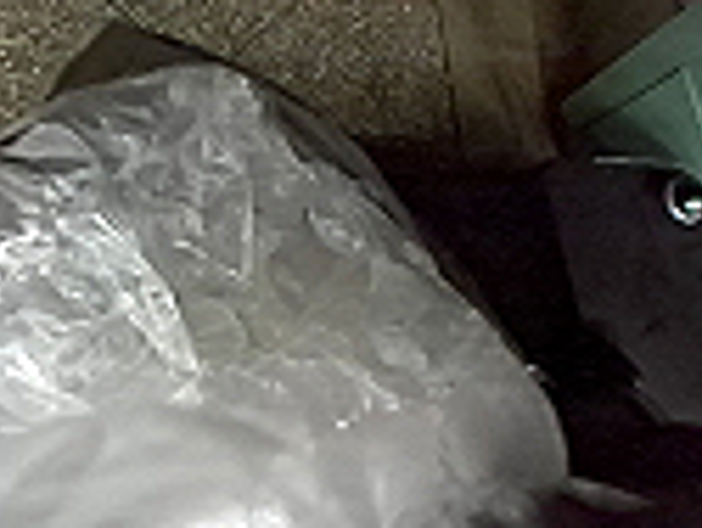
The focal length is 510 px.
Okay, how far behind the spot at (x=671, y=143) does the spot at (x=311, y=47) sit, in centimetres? The spot at (x=311, y=47) is farther by 19.8 centimeters.
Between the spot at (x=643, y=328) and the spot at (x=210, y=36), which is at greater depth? The spot at (x=210, y=36) is further.
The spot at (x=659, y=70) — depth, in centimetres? Maybe 58.9 centimeters.
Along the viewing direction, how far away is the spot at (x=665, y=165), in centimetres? About 59.8 centimeters.
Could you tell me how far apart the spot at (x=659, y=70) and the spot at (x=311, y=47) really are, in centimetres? Looks like 49.4 centimeters.
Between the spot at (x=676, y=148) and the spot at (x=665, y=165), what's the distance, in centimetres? Roughly 2.9 centimeters in a straight line.
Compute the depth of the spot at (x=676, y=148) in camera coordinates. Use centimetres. Approximately 60.3 centimeters.
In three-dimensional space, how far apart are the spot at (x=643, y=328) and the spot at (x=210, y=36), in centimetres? 69.3 centimeters or so.
